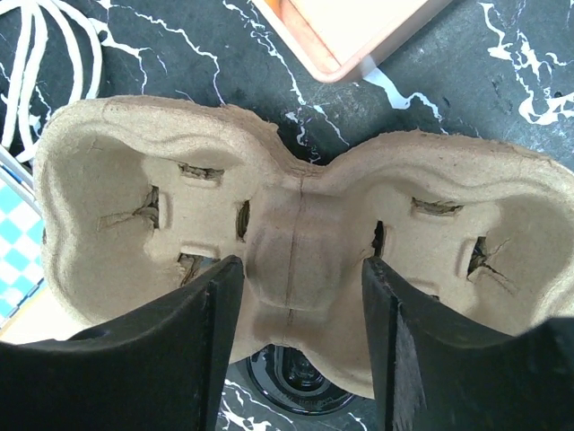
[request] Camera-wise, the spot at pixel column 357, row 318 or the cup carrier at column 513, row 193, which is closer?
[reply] The cup carrier at column 513, row 193.
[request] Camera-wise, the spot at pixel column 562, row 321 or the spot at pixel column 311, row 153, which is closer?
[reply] The spot at pixel column 562, row 321.
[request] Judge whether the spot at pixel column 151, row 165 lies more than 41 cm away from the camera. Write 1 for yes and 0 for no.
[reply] 0
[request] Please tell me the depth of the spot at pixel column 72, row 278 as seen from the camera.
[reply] Roughly 17.2 cm.
